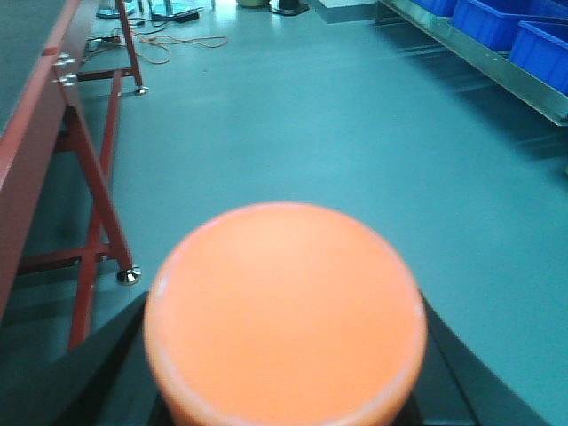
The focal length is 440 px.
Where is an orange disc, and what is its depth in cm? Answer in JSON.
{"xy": [284, 311], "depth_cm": 8.4}
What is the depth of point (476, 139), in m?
2.011
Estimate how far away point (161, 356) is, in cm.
7.7
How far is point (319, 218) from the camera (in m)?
0.100
